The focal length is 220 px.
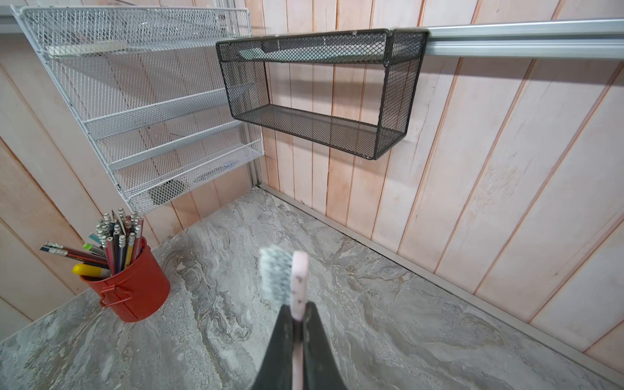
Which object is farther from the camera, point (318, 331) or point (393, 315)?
point (393, 315)

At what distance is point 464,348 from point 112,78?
713 mm

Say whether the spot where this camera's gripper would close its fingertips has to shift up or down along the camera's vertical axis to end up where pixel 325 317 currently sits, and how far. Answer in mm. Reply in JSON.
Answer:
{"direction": "down", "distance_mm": 157}

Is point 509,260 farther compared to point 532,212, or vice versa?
point 509,260

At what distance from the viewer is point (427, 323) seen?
1.206 feet

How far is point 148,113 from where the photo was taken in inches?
16.37

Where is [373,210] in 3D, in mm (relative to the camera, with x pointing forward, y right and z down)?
(509, 174, 39)

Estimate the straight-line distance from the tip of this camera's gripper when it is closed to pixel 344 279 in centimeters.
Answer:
37.7

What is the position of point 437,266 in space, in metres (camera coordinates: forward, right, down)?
(0.449, 0.285, 0.143)

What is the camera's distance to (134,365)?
1.143 feet

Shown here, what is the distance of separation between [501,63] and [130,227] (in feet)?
1.877

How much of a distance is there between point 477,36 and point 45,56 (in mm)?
581

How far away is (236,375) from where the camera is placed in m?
0.331

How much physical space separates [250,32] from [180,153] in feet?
1.028

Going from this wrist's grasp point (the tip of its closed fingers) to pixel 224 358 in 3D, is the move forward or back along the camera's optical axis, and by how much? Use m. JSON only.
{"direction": "forward", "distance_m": 0.254}

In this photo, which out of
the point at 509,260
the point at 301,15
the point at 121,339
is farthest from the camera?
the point at 301,15

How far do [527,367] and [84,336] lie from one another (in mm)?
715

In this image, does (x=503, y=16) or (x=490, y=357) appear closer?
(x=503, y=16)

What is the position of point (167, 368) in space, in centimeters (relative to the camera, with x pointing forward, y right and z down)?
(34.3, -20.8, 25.9)

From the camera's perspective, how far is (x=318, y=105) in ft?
1.624

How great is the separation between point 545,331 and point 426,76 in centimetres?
43.0

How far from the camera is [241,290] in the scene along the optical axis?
0.440m

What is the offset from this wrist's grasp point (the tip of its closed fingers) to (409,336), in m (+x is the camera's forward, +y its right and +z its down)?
(0.259, 0.179, 0.169)

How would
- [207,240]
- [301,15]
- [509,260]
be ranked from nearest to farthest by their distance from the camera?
[509,260]
[301,15]
[207,240]

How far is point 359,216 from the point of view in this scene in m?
0.545

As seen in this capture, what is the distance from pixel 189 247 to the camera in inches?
21.14

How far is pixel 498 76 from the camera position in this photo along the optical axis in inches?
11.33
